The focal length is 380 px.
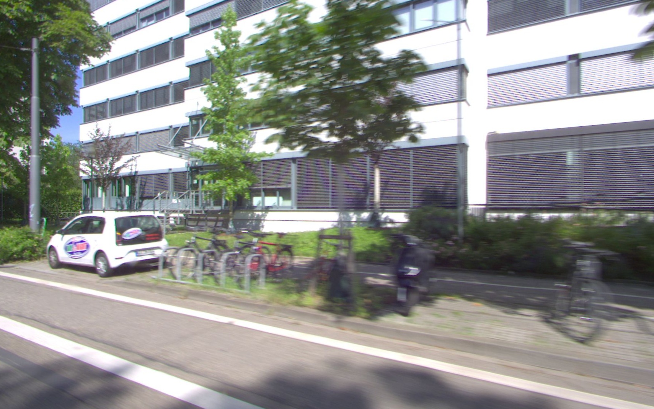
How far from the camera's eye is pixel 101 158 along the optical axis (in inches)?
1021

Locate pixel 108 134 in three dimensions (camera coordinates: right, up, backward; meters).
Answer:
(-18.39, 5.67, -31.32)

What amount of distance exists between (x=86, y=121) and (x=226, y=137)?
2341cm

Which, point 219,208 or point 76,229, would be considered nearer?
point 76,229

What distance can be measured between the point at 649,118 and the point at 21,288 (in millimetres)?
19224

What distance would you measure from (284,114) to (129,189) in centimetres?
2828

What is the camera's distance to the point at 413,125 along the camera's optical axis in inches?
638

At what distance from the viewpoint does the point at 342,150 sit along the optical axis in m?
6.27

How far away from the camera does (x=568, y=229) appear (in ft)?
31.7

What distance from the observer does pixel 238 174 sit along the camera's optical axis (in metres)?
18.3

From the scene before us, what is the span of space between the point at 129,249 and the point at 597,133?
1630 centimetres

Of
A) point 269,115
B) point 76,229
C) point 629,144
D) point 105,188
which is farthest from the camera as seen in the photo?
point 105,188

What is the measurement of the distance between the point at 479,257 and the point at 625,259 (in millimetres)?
2865

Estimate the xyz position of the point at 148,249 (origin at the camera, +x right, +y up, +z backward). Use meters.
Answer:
(-3.87, -0.94, -8.11)

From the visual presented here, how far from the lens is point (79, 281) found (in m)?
8.18

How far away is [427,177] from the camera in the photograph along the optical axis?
53.5 ft

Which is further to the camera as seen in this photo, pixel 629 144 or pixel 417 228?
pixel 629 144

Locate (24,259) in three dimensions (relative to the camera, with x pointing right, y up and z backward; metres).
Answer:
(-9.35, -1.64, -11.47)

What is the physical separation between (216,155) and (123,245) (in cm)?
807

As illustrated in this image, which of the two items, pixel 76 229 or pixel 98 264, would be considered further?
pixel 76 229

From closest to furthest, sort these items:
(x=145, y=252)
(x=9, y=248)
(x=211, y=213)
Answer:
1. (x=145, y=252)
2. (x=9, y=248)
3. (x=211, y=213)

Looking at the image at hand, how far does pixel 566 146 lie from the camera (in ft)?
48.5

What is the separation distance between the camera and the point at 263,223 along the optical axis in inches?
812
